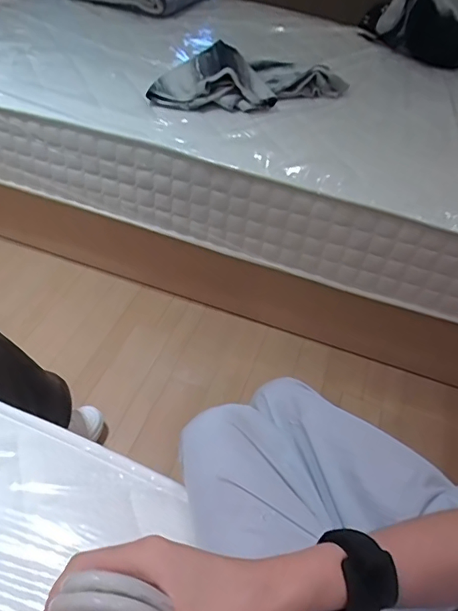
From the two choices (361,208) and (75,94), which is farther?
(75,94)

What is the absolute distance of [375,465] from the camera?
0.522m

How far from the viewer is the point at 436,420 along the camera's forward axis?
3.877 feet

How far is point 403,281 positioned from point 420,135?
396mm

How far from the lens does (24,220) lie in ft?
4.502

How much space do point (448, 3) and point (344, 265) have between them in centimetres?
130.5

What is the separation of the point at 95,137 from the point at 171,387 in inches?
24.94

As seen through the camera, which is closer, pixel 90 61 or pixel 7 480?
pixel 7 480

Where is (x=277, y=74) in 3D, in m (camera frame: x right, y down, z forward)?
(0.134, -0.635, 1.258)

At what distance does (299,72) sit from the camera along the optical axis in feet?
4.095

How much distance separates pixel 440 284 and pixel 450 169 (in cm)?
28.2

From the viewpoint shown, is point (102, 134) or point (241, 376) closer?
point (102, 134)

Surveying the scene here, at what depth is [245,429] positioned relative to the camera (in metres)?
0.525

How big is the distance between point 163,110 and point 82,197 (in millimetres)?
313

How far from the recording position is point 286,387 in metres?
0.641

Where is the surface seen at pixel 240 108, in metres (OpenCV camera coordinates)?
(0.029, -0.490, 1.136)

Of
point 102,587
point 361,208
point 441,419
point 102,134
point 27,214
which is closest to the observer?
point 102,587

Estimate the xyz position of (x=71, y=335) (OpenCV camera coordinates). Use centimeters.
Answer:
(-45.8, 8.9, 133.4)

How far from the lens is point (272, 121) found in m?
1.125

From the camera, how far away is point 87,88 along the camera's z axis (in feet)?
3.868

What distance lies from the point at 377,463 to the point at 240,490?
0.553ft

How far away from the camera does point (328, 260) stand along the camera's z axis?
3.484ft

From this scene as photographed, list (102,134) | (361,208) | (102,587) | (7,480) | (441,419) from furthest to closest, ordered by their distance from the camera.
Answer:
(441,419) → (102,134) → (361,208) → (7,480) → (102,587)
